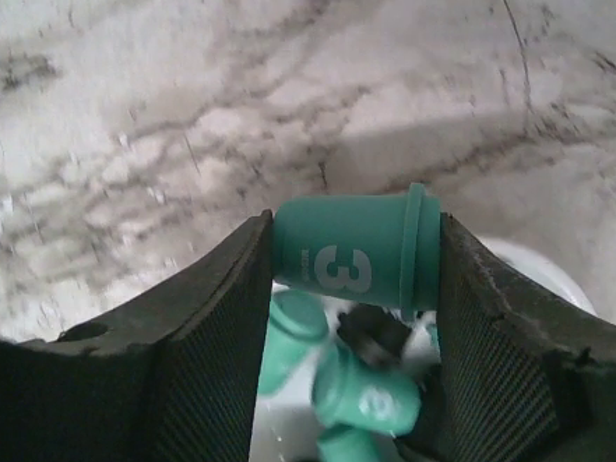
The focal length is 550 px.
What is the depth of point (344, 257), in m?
0.135
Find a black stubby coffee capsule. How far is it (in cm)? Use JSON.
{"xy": [376, 337], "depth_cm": 23.4}
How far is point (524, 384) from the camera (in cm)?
6.7
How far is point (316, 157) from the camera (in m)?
0.265
